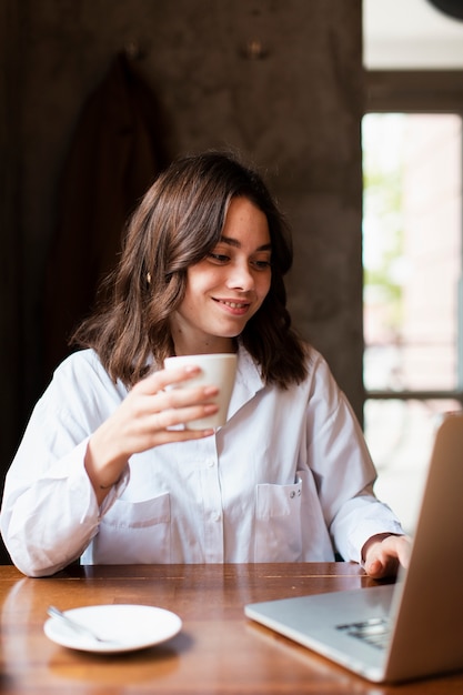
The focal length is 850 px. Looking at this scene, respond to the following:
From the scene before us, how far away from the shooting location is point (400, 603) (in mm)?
784

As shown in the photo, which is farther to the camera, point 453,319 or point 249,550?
point 453,319

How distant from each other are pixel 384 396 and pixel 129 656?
3.74 metres

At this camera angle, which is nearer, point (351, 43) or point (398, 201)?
point (351, 43)

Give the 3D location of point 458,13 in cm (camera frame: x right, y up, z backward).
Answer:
(106, 156, -397)

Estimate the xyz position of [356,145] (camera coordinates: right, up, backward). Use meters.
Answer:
(0.45, 0.72, -3.04)

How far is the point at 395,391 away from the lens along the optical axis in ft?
15.0

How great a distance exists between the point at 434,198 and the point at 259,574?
14.1ft

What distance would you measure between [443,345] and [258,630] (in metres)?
4.28

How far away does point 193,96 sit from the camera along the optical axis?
2.99m

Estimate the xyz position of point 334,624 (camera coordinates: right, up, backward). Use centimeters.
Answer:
(12, -32, -98)

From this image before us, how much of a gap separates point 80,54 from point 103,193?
53 cm

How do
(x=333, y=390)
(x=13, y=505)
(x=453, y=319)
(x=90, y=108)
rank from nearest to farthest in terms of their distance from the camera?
1. (x=13, y=505)
2. (x=333, y=390)
3. (x=90, y=108)
4. (x=453, y=319)

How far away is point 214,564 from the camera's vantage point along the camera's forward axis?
52.4 inches

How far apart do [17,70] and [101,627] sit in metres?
2.38

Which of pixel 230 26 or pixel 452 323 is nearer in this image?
pixel 230 26

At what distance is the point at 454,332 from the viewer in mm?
5055

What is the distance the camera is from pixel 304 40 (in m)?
3.01

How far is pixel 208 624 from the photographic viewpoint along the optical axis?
102 centimetres

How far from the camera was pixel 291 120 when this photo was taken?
3018 mm

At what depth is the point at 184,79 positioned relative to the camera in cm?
299

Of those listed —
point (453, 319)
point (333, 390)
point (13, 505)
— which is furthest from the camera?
point (453, 319)

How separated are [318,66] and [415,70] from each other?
69.2 inches
